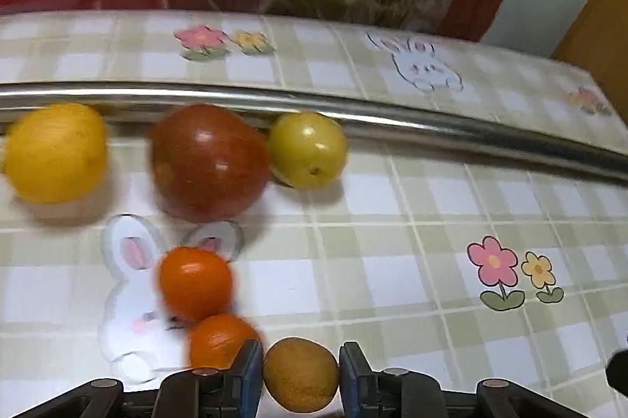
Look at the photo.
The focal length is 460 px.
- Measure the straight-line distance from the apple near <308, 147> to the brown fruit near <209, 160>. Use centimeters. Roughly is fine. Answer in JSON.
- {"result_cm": 6}
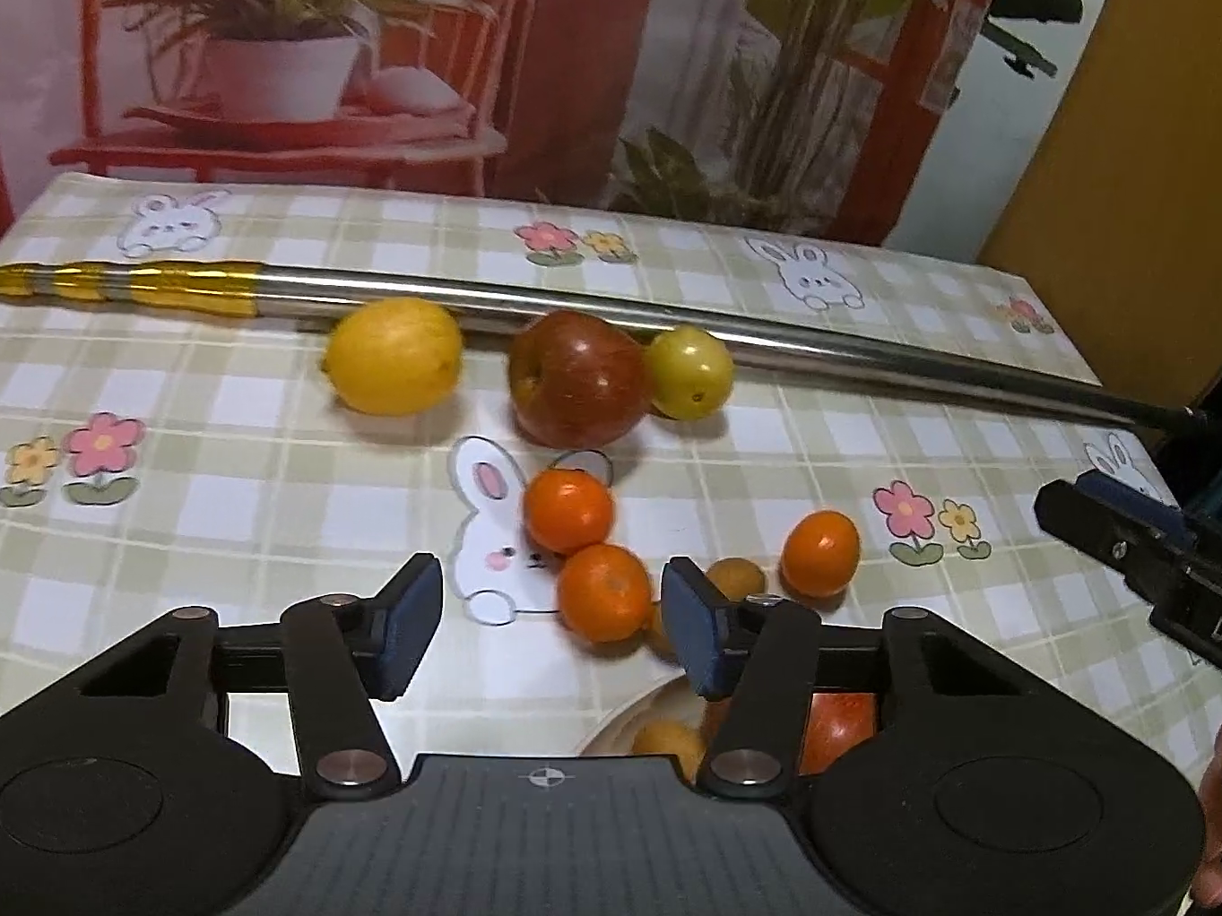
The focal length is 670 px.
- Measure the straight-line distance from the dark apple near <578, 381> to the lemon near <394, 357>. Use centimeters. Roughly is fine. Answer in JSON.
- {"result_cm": 8}
